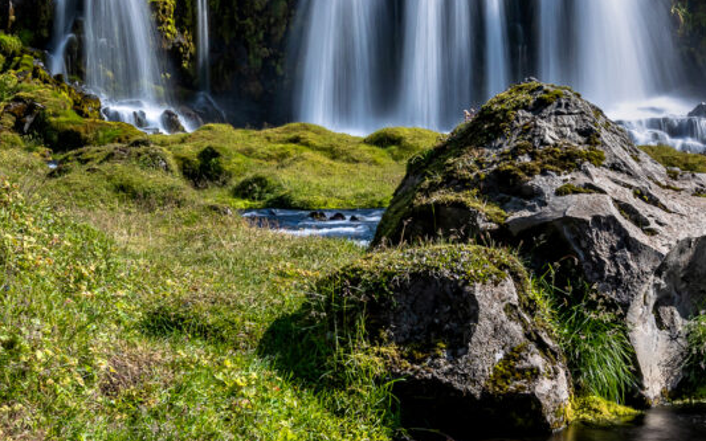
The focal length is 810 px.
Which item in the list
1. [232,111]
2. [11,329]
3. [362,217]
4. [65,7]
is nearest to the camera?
[11,329]

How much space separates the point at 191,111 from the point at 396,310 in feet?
163

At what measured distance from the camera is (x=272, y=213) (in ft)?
83.8

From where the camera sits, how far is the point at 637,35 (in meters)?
56.4

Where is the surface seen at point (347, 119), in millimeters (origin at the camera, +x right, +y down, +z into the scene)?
(-466, -6908, 55394)

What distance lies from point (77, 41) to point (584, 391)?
4660 cm

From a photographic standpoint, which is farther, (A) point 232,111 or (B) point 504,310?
(A) point 232,111

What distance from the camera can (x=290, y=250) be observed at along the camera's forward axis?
14201 millimetres

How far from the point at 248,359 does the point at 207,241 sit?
21.0ft

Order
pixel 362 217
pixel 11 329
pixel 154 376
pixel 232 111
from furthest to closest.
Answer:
1. pixel 232 111
2. pixel 362 217
3. pixel 154 376
4. pixel 11 329

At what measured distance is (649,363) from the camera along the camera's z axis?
9.89 meters

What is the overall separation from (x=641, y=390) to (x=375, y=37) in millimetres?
47789

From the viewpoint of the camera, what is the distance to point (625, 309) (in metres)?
9.58

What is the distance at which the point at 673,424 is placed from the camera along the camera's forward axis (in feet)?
29.6

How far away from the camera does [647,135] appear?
42299mm

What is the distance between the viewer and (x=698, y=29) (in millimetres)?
60335

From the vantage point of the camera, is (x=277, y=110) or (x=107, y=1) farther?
(x=277, y=110)

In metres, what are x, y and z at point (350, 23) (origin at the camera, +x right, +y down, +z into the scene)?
(-0.28, -13.51, 55.25)

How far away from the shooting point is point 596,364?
31.1 feet

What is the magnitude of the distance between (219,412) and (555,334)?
4038 millimetres

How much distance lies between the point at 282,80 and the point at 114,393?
54281 mm

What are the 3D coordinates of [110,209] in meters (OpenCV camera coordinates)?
(-5.39, -0.24, 17.51)

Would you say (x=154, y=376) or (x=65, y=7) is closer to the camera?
(x=154, y=376)
